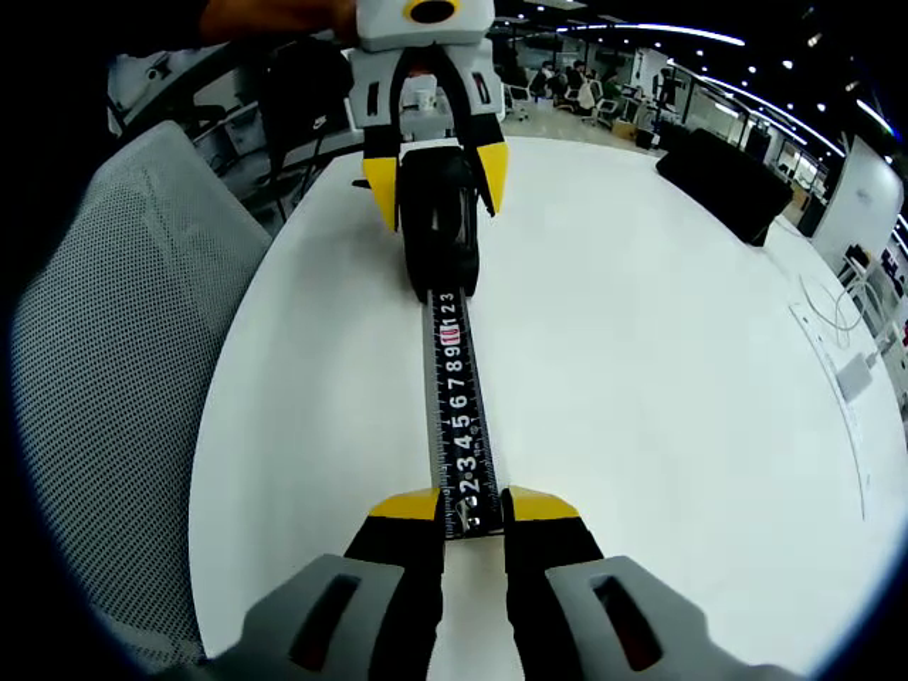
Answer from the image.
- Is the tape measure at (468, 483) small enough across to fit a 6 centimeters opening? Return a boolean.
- true
